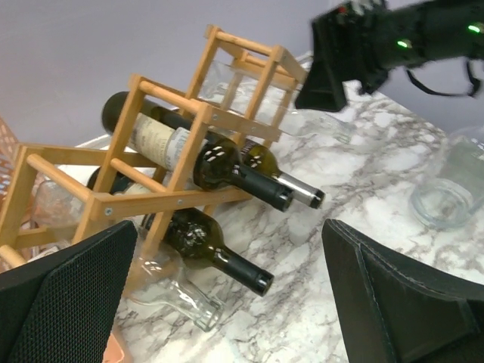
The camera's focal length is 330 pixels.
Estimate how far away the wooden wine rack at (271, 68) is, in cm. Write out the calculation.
Physical span ≈ 44.3 cm
Edges: (1, 256), (301, 66)
Span in pixels = √((301 - 1)² + (256 - 66)²) = 355 px
Depth = focal length · physical span / span in pixels = 330 · 44.3 / 355 = 41.2 cm
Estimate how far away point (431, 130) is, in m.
0.678
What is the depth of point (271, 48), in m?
0.439
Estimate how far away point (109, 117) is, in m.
0.452
